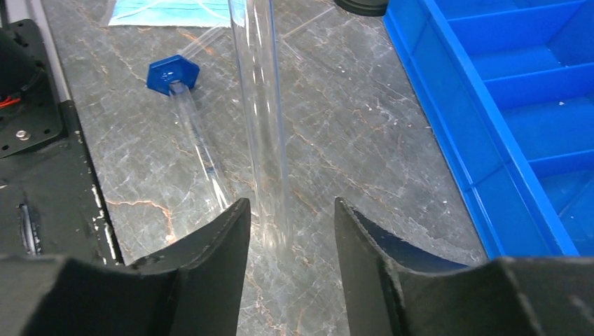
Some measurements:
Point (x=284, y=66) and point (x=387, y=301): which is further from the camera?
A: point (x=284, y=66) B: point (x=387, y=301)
A
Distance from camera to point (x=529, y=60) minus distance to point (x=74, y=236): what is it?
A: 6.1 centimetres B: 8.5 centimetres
B
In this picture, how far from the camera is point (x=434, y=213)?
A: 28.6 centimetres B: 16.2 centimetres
A
